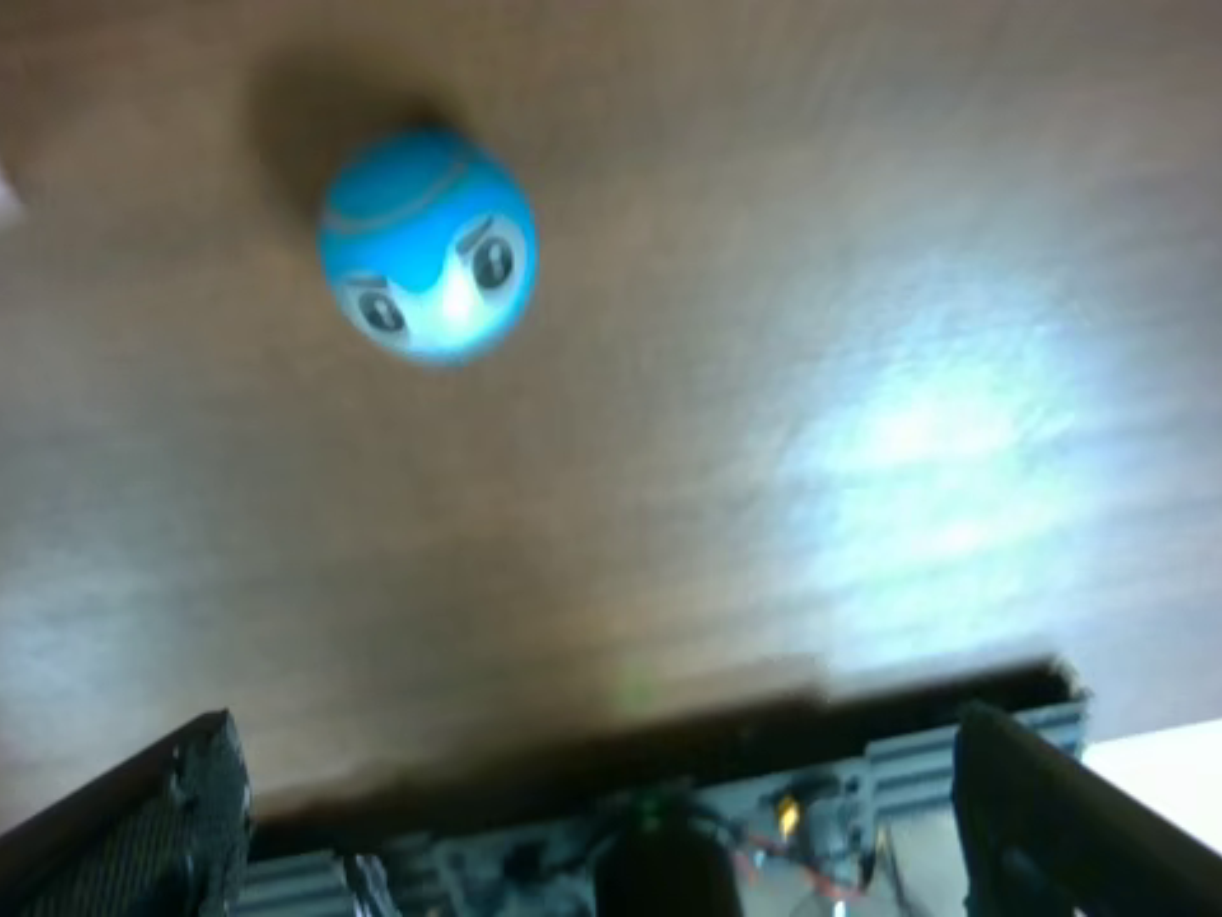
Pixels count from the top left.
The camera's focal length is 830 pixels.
[request] Does the width of the blue round toy exceed 8 centimeters?
A) No
B) Yes
[reply] A
